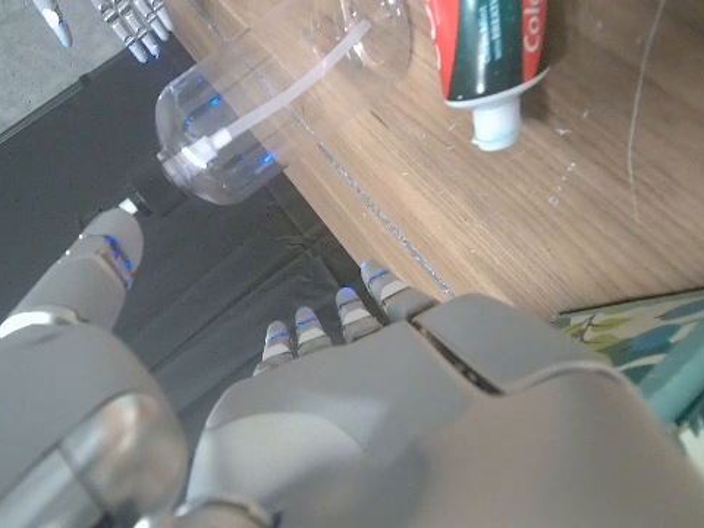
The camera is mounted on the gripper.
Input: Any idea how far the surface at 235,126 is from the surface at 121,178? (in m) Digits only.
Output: 0.759
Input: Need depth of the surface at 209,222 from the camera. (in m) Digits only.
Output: 0.698
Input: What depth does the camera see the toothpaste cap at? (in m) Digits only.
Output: 0.143
